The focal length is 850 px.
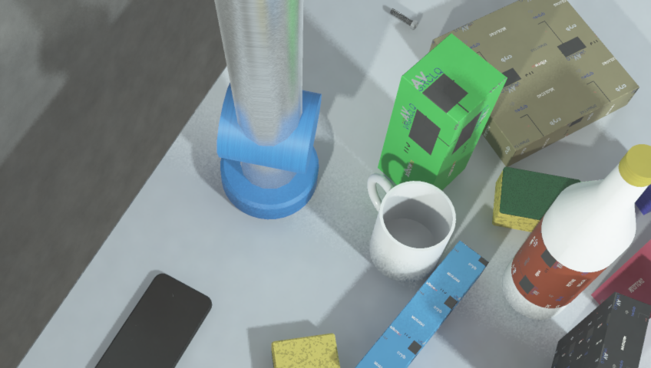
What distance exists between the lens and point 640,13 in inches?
43.86

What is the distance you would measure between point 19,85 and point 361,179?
0.462 meters

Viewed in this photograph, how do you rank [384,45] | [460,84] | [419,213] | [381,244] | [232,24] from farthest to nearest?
1. [384,45]
2. [419,213]
3. [381,244]
4. [460,84]
5. [232,24]

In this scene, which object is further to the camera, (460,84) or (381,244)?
(381,244)

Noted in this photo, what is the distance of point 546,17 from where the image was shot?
104.8cm

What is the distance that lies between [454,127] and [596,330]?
0.228 metres

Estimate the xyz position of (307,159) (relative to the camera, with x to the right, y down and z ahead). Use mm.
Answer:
(-18, -24, 849)

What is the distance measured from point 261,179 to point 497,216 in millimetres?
265

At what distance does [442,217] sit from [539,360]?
18.3 centimetres

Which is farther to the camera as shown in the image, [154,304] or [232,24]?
[154,304]

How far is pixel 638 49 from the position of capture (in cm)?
108.8

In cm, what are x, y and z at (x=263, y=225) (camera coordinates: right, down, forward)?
(-6.9, 4.6, 94.9)

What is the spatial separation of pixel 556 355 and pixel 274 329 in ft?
0.979

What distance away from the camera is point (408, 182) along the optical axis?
2.881 feet

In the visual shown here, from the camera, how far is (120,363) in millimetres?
863

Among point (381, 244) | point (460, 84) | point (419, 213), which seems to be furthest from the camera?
point (419, 213)

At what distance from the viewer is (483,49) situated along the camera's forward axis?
1.021 m

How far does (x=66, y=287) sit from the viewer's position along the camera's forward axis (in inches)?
60.55

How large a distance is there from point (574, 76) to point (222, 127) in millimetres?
443

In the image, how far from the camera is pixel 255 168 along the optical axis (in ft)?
2.932

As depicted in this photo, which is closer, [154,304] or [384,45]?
[154,304]

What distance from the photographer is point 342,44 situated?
3.487ft

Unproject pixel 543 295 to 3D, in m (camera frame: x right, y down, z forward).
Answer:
(0.220, 0.113, 0.858)
